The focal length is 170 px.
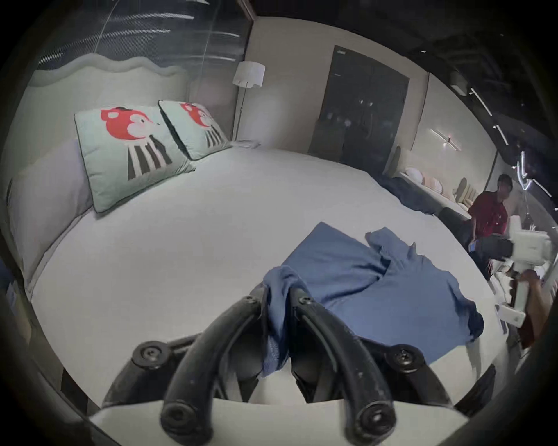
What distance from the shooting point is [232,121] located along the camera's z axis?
7.292 ft

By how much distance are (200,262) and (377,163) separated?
325.4cm

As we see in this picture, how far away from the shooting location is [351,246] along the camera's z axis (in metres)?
0.351

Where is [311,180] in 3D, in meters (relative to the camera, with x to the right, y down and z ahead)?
(0.138, -0.186, 0.692)

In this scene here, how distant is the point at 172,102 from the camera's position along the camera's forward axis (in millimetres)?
599

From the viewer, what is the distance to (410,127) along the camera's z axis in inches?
80.72

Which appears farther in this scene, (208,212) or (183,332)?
(208,212)

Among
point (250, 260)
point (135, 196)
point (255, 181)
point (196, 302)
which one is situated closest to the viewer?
point (196, 302)

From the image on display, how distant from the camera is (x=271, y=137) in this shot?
2463 mm

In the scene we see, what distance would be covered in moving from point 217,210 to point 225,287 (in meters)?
0.219

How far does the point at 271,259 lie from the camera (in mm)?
293

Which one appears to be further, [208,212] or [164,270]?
[208,212]

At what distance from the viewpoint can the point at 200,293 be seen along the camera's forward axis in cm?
21.1

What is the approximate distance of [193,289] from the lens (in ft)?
0.703

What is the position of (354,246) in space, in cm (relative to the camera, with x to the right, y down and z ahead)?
(17.4, 5.3, 35.2)

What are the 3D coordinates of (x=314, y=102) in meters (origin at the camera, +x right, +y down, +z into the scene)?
(0.559, -1.907, 2.123)

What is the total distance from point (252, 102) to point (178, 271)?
9.079 feet

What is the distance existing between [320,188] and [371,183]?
50.9cm

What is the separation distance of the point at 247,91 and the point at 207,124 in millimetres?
1971

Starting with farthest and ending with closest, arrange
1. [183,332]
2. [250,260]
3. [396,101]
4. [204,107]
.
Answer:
[396,101], [204,107], [250,260], [183,332]

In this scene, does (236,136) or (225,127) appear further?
(236,136)

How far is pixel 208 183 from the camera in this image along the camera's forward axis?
0.508 m

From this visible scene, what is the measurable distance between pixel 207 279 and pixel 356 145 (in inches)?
118.54
